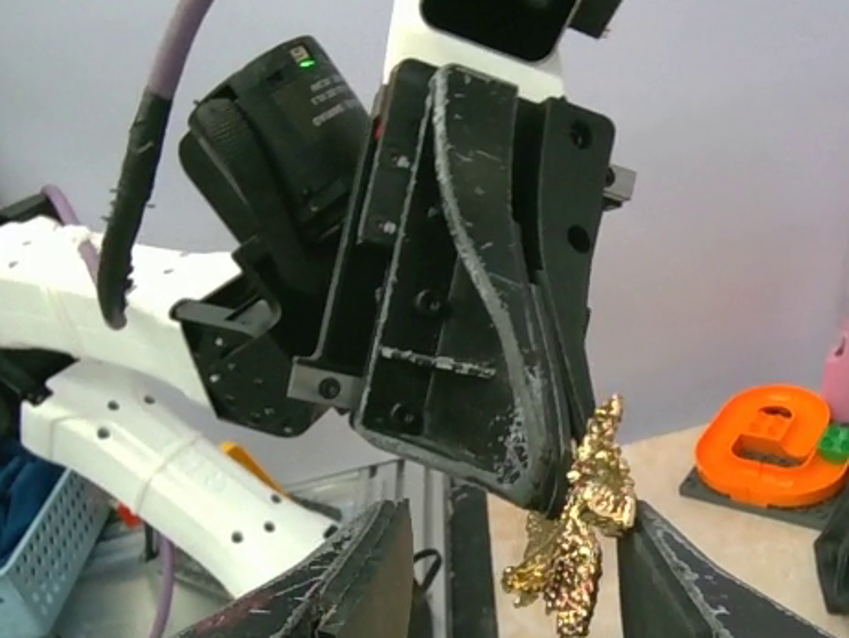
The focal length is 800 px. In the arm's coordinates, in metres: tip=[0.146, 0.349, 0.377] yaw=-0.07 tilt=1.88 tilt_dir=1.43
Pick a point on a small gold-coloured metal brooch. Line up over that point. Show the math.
Small gold-coloured metal brooch: pixel (554, 576)
Where the gripper would land: (508, 515)
Offset right in the image ≈ 0.007 m
Offset up in the image ≈ -0.010 m
Image right, in the arm's axes = (cos(yaw), sin(yaw)) = (cos(-0.07), sin(-0.07)) = (0.998, -0.070)
Image up, in the arm's axes = (-sin(yaw), cos(yaw)) = (0.070, 0.998)
Move = offset right × image right + offset up × image up = 0.007 × (0.998, -0.070) + (-0.010) × (0.070, 0.998) = (0.006, -0.010) m
New position = tip + move = (0.146, 0.349) + (0.006, -0.010) = (0.152, 0.339) m
Length of the move = √(0.006² + (-0.010)²) = 0.012 m
Lined up before the move (within 0.02 m)? 0.012 < 0.02, so yes
